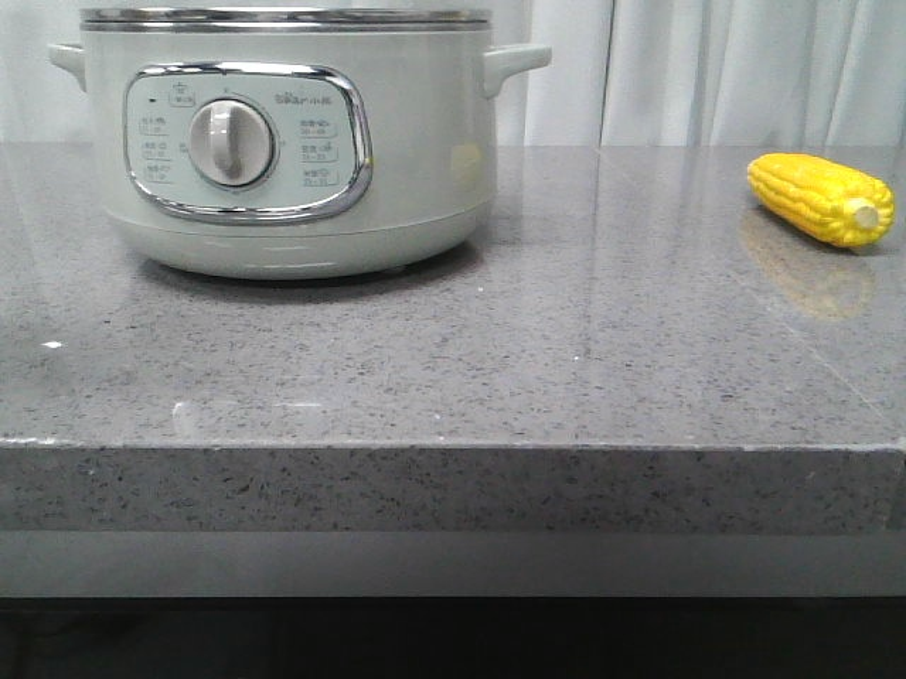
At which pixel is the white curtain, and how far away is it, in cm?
(616, 74), 80.1 cm
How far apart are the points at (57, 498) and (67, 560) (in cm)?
5.1
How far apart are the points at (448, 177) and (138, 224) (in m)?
0.17
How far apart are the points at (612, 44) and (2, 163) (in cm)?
74.7
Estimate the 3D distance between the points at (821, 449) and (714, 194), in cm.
66.8
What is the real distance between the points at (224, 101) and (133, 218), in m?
0.09
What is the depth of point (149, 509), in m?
0.26
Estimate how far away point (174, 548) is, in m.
0.29
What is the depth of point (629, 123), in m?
0.82
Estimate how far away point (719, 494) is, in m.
0.26
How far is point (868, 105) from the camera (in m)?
0.81
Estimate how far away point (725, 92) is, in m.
0.81
